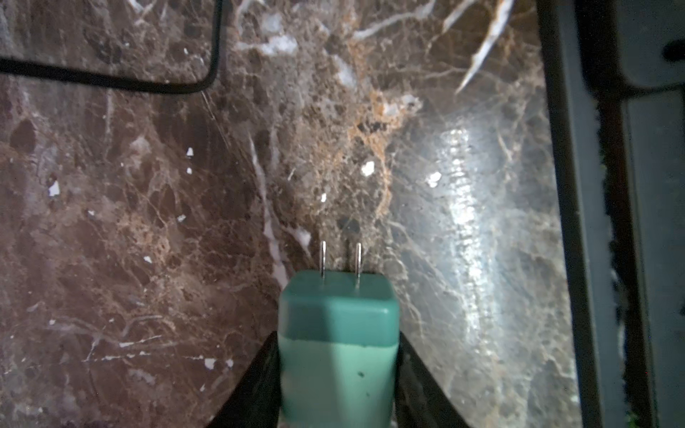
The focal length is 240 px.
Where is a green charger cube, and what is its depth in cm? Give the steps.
Location: (339, 312)
Edges: (278, 347), (397, 352)
Span in pixels = sqrt((397 - 278)^2 + (352 - 347)^2) = 119 px
Real span: about 3.8 cm
Distance from the camera = focal length * real span / span in pixels = 240 * 3.8 / 119 = 7.7 cm
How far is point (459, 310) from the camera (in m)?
0.10
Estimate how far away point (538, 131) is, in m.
0.09
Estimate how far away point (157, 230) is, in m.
0.12
